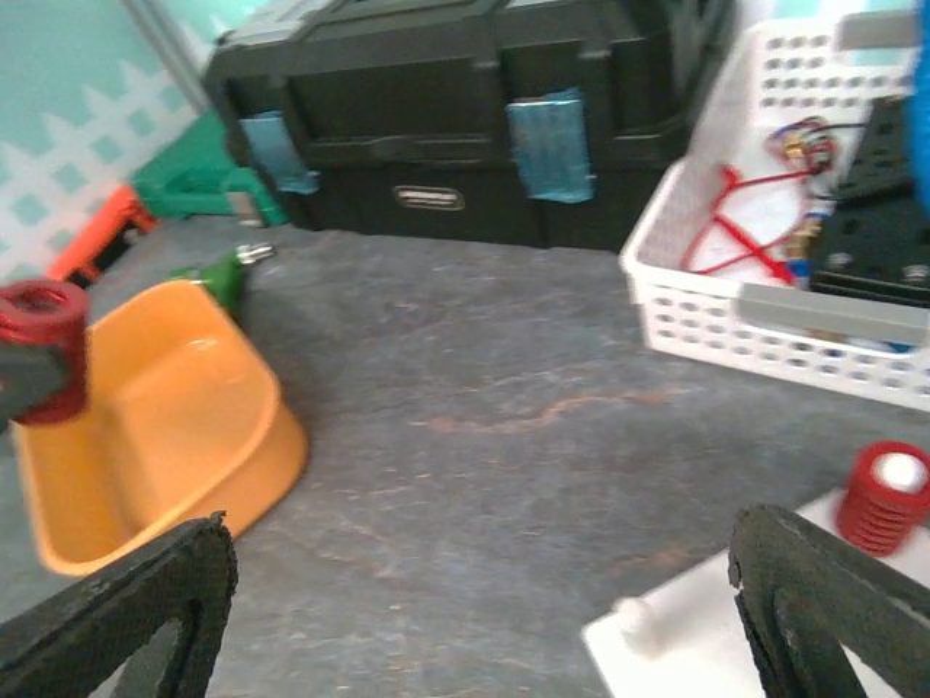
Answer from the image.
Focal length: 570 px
Find the left/right offset of the pale bare post at (640, 618) relative to the tips of the gripper. Report lengths in cm. Round it. 6 cm to the right.
Would a 11 cm advance of the TCP along its approach vector fall short of the pale bare post at (640, 618)? (yes/no) No.
What up/down adjustment of the end effector, in its own frame, centers it on the pale bare post at (640, 618) (cm)? Round it. 11 cm down.
